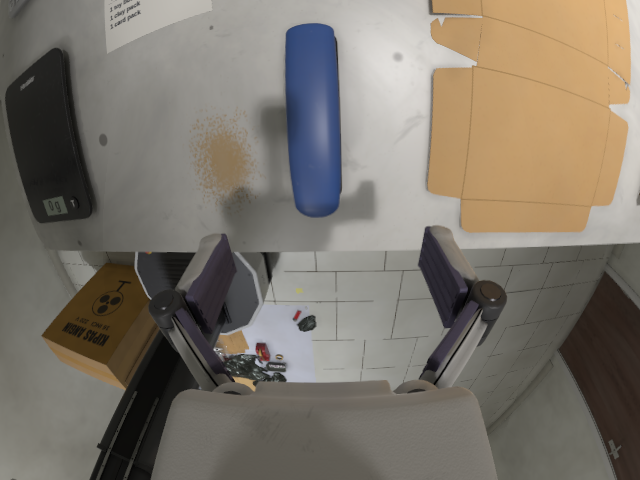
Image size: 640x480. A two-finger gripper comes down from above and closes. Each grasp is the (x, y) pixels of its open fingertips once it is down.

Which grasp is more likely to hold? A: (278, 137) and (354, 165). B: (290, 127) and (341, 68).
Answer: A

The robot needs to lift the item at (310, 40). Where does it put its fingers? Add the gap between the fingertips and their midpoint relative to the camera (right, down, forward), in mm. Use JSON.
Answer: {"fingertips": [[276, 119], [354, 116]], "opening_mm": 57, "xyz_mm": [-4, -90, 190]}

